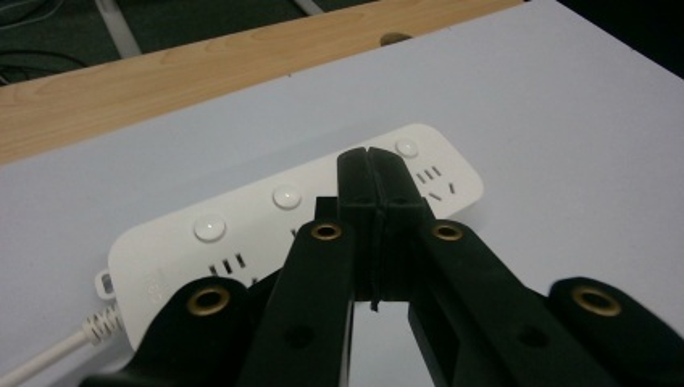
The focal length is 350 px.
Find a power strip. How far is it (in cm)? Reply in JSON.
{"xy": [225, 237], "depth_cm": 17.1}
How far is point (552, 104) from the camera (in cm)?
33.0
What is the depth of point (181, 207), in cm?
21.2
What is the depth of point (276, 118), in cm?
26.5
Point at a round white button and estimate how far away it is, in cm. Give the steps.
Location: (210, 223)
Opposite edges: (194, 228), (225, 228)
Apparent span = 225 - 194 = 31 px
Physical span: about 1.4 cm
Depth = focal length * physical span / apparent span = 350 * 1.4 / 31 = 15.8 cm
